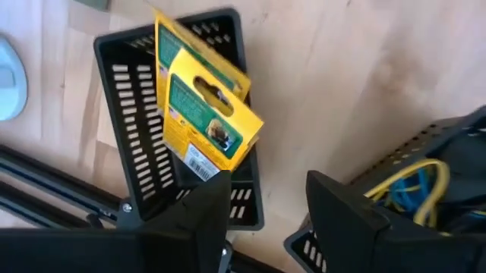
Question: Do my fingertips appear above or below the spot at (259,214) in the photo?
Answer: Above.

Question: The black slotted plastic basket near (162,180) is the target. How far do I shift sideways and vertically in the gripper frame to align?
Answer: 3.5 in to the left, then 2.4 in down.

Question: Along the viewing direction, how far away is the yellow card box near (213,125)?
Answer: 6.4 in.

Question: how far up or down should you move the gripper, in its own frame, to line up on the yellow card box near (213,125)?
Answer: 0.3 in up.

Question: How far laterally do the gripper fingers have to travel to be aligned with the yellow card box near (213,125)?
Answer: 1.2 in to the left.

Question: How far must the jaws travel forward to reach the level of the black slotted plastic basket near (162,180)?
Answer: 4.3 in.

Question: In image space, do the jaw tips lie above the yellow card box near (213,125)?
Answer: No.

